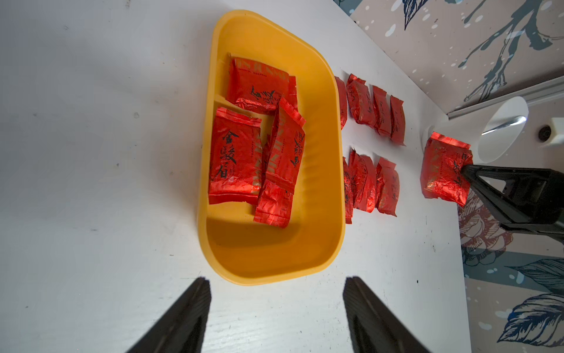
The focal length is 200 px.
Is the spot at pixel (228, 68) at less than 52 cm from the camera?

yep

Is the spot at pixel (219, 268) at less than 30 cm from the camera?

yep

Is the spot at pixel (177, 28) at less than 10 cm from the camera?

nope

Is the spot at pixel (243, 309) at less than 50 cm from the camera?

yep

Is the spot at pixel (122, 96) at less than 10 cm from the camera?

nope

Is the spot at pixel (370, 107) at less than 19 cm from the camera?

nope

